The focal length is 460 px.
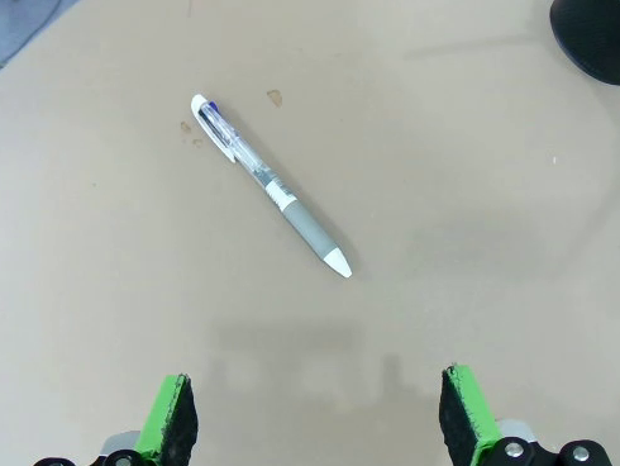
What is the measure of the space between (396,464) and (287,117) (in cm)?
20.3

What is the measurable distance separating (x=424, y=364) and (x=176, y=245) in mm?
153

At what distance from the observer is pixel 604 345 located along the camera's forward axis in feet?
0.706

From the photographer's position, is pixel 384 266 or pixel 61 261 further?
pixel 61 261

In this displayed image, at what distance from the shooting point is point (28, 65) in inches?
11.83

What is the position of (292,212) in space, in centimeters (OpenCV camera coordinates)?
(-0.9, -1.1, 24.4)

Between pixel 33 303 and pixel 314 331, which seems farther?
pixel 33 303

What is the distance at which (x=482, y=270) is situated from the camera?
0.232m

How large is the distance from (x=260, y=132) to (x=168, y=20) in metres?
0.116

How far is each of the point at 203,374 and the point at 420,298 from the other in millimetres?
126

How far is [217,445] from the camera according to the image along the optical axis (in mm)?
233

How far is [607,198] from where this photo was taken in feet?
0.752

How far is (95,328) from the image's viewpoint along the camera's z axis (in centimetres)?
25.4

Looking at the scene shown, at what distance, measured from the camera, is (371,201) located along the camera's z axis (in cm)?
24.7

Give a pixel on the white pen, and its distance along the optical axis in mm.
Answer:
(271, 184), 248 mm

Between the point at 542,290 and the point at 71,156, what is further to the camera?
the point at 71,156

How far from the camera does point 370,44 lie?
0.265 m

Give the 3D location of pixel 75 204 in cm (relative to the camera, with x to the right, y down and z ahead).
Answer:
(-15.2, -2.0, 27.1)
